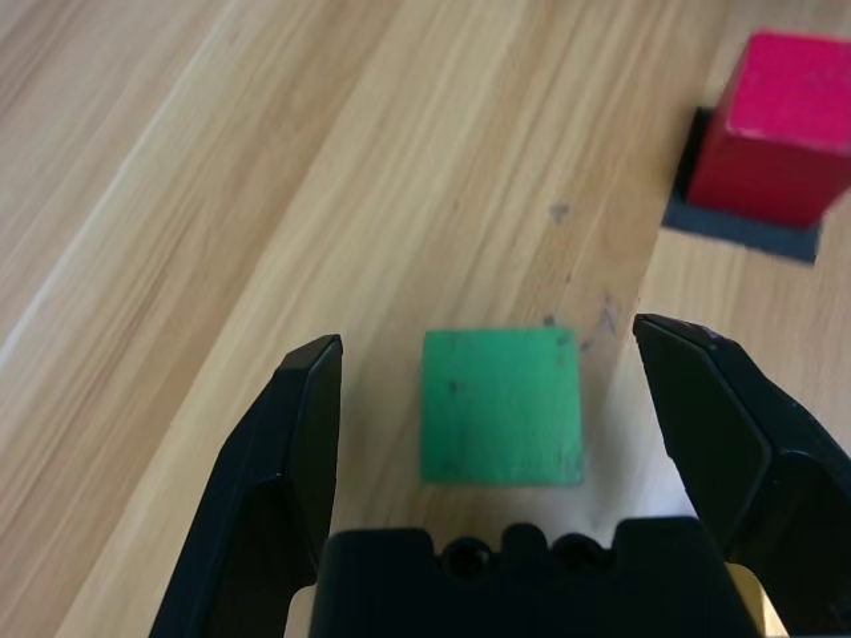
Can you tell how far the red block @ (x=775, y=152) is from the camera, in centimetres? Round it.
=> It's 15 cm away.
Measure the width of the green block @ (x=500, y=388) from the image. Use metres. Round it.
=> That'd be about 0.04 m.
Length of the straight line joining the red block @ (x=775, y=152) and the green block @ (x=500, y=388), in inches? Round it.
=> Somewhere around 4 in.
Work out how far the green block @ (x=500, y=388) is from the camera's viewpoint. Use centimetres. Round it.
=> It's roughly 14 cm from the lens.
